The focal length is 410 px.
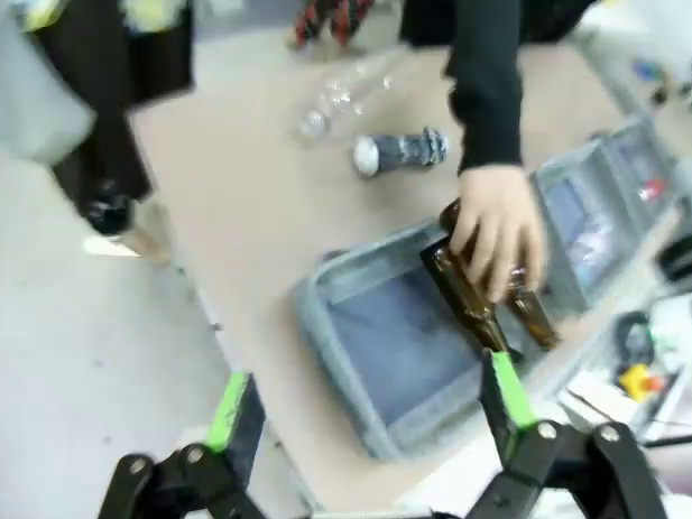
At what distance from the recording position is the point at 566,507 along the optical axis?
23.26 inches

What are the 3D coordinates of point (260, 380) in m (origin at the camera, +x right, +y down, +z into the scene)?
(-0.093, 0.131, 0.421)

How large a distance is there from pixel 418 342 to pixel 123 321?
103.6 cm

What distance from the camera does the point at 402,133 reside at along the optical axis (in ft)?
1.995

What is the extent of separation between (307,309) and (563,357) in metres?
0.432

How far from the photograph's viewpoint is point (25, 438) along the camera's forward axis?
2.929 feet

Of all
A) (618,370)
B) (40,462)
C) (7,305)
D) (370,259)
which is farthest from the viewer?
(7,305)

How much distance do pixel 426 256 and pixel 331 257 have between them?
0.384 ft

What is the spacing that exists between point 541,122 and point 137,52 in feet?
2.526

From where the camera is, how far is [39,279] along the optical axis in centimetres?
109.1

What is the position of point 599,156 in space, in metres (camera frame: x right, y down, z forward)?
(0.477, -0.197, 0.647)

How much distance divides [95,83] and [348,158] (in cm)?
37.3

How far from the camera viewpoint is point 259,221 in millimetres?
485

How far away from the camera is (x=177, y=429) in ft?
3.578

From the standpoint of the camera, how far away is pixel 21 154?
0.425 m

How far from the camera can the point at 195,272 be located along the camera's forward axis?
43.8cm

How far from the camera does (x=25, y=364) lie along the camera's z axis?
3.213 feet

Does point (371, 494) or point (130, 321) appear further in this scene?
point (130, 321)

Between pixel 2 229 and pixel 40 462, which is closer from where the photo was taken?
pixel 40 462

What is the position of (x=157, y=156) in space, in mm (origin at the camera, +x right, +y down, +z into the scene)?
(-238, -131, 467)

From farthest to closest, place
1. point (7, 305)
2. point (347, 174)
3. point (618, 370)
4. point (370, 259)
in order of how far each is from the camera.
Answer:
1. point (7, 305)
2. point (618, 370)
3. point (347, 174)
4. point (370, 259)

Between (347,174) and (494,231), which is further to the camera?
(347,174)

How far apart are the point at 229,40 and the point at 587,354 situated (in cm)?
193.7
